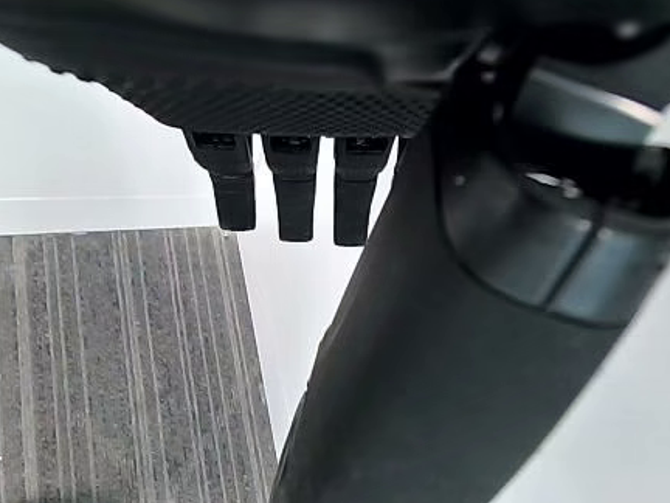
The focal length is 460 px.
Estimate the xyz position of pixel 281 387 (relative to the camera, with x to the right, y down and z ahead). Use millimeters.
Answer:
(-66, 169, 573)

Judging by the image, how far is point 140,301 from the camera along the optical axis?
623mm

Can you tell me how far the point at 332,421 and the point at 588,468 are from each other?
16.4 centimetres

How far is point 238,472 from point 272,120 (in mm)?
608

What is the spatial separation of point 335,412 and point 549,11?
5.5cm

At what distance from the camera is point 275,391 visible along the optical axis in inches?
23.44

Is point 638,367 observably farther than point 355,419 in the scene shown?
Yes

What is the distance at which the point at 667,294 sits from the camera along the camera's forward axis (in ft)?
0.502

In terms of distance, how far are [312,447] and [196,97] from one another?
0.185 feet

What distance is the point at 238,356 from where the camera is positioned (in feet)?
2.098

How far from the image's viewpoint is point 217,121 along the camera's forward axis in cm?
7.6

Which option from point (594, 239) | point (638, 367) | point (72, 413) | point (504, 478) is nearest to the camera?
point (594, 239)

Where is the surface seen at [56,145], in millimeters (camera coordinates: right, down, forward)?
(-266, -102, 447)

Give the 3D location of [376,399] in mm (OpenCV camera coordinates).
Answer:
(6, 20, 62)

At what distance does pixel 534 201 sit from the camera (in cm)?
4.6

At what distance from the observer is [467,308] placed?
52mm

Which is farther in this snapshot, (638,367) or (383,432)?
(638,367)

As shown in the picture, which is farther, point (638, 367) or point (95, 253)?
point (95, 253)

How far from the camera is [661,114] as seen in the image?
4.9 cm

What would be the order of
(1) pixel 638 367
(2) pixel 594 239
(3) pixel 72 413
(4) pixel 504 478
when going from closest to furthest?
(2) pixel 594 239
(4) pixel 504 478
(1) pixel 638 367
(3) pixel 72 413

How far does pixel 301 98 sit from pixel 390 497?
6.1cm

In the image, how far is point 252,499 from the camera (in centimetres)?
58.2

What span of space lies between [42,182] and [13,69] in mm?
174
